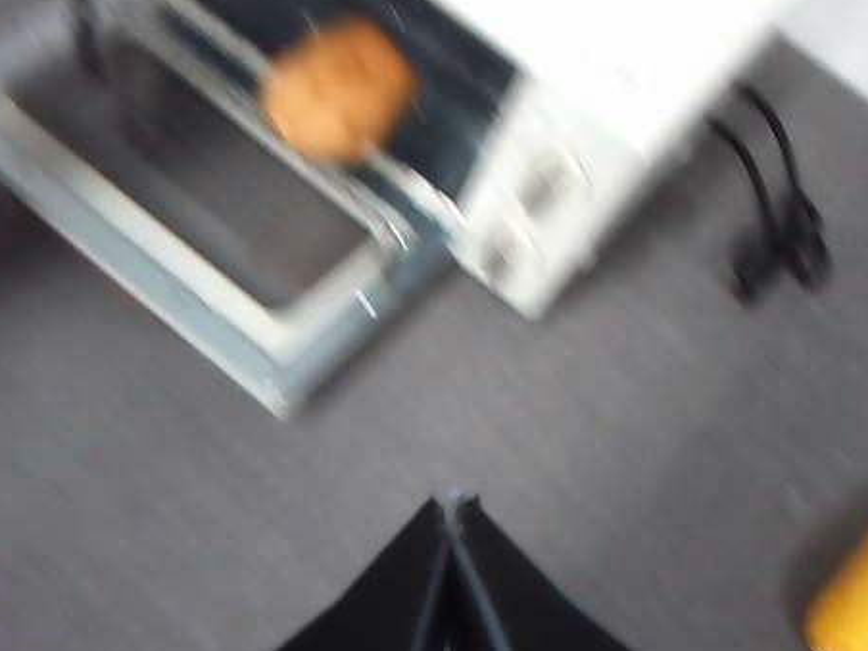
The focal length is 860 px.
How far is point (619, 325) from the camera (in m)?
0.590
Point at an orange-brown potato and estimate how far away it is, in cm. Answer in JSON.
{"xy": [337, 87], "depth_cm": 45.4}
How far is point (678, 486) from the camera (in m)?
0.550
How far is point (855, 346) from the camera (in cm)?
62.7
